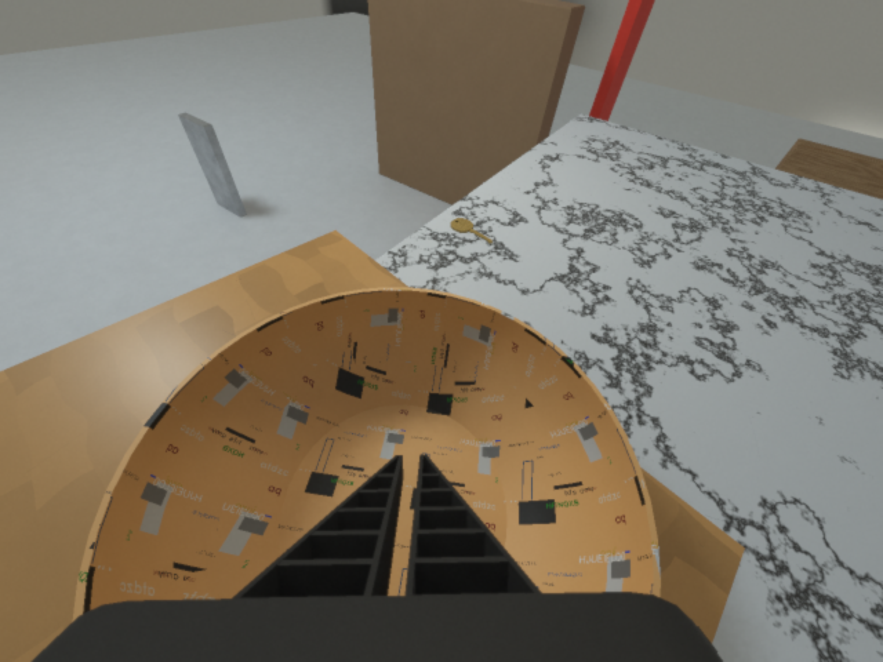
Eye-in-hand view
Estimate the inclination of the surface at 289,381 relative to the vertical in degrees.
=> About 38 deg
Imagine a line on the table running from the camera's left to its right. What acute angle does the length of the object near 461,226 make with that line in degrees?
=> About 43 deg
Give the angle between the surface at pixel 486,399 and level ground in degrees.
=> About 42 deg
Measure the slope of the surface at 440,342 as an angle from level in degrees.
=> About 57 deg
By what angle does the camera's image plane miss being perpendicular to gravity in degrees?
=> About 41 deg
